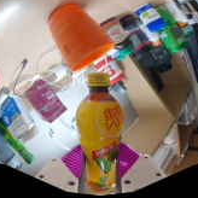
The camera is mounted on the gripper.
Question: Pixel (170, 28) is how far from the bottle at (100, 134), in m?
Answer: It comes to 0.362 m.

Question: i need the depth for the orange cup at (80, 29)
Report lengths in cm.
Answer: I'd estimate 9.9 cm.

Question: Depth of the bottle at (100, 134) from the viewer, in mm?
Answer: Roughly 95 mm from the viewpoint.

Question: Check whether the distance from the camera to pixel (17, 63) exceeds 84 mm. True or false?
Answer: true

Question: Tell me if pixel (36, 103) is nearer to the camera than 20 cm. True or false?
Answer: false

